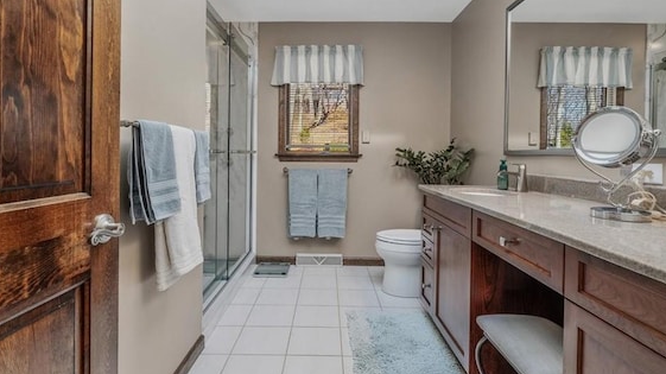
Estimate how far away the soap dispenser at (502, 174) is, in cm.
206.9
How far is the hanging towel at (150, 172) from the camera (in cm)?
110.7
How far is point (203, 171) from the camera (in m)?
1.518
